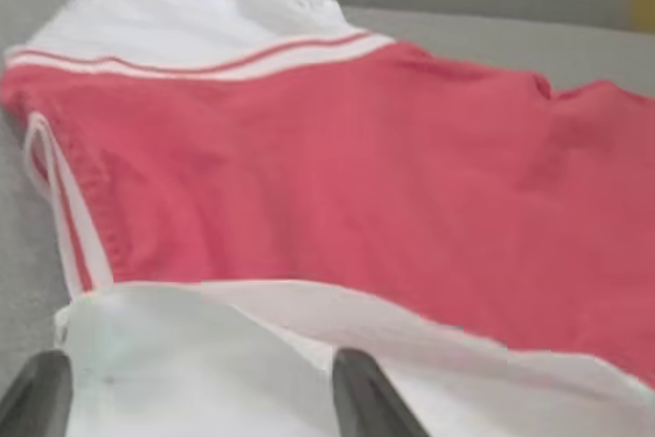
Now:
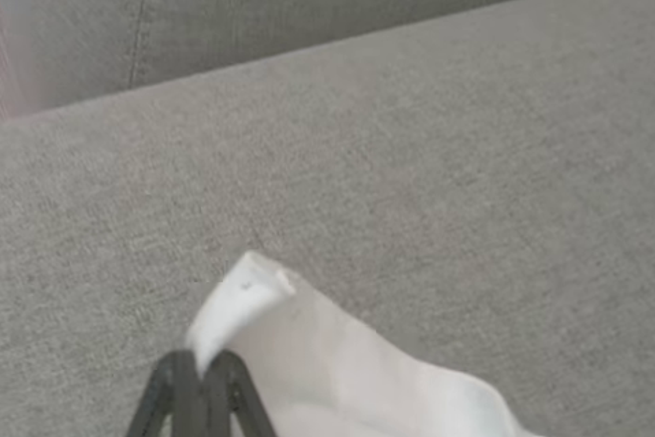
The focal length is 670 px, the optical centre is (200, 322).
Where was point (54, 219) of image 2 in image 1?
out of view
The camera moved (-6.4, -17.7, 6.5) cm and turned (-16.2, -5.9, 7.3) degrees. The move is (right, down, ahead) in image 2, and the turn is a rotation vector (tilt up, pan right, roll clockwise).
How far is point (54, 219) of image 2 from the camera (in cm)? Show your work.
Match in image 1: out of view, so can't triangulate
Estimated depth ≈ 17.8 cm
